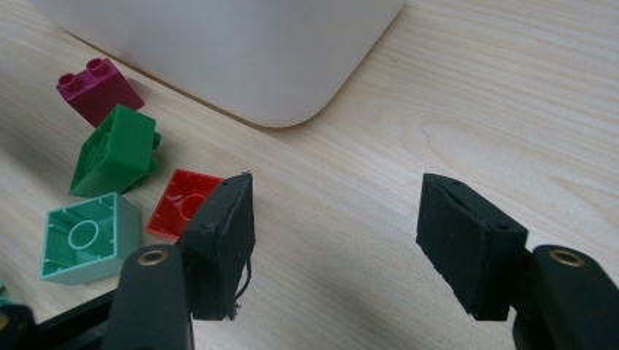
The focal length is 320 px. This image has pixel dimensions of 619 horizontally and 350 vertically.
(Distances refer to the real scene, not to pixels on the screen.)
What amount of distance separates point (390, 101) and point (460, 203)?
121mm

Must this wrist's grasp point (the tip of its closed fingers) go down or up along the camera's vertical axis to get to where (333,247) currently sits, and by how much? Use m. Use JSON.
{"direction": "down", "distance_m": 0.028}

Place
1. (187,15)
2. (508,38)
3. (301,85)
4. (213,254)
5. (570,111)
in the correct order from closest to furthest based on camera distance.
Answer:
(213,254)
(187,15)
(301,85)
(570,111)
(508,38)

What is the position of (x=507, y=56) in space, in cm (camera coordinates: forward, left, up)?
(20.2, -12.7, 7.6)

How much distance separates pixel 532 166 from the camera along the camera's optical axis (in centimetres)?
16.3

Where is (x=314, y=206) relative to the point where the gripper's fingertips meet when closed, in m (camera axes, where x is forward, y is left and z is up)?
(0.048, 0.006, -0.009)

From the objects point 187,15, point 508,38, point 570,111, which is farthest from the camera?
point 508,38

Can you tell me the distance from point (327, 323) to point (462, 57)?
18.0 cm

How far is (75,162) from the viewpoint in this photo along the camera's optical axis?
0.599 ft

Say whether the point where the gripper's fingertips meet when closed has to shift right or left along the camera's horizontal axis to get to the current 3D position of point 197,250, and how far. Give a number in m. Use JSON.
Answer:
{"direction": "left", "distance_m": 0.031}

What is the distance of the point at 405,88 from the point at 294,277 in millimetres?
130

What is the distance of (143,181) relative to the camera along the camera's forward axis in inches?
6.81

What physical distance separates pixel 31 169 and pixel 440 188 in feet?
0.718

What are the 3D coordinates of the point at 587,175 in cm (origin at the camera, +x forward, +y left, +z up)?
(15.9, -14.1, -0.1)

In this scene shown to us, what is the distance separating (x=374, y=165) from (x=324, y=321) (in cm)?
8.1

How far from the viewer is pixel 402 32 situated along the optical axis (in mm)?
218

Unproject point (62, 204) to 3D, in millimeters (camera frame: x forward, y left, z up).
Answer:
(170, 133, -16)

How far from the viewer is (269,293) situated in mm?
141

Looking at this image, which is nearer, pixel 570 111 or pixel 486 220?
pixel 486 220

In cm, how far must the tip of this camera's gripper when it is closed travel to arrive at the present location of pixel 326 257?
4.8

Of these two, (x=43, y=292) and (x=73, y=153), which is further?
(x=73, y=153)

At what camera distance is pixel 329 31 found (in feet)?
0.443

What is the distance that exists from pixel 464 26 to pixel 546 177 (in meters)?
0.119

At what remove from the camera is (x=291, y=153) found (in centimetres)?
17.6

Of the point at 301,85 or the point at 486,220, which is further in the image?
the point at 301,85

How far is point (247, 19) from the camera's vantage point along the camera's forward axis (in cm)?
11.4

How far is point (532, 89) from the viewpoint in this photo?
7.39 inches
